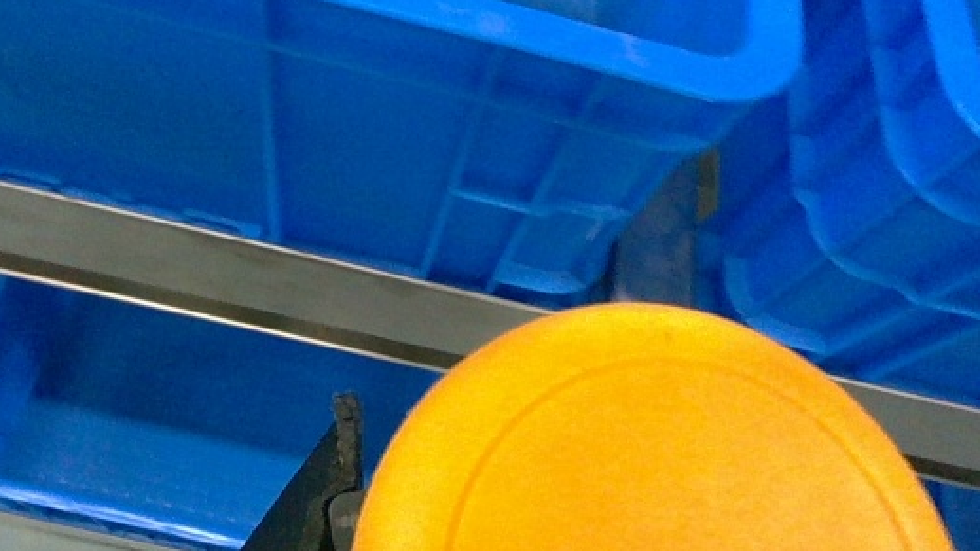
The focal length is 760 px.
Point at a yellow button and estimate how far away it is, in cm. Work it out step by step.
Pixel: (654, 517)
Opposite edges: (362, 509), (935, 509)
Span in pixels = 935 - 362 = 573 px
True span ≈ 5.1 cm
Depth = focal length · true span / span in pixels = 760 · 5.1 / 573 = 6.8 cm
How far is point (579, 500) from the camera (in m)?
0.069
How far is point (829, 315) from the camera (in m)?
0.293
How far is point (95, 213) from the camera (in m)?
0.302
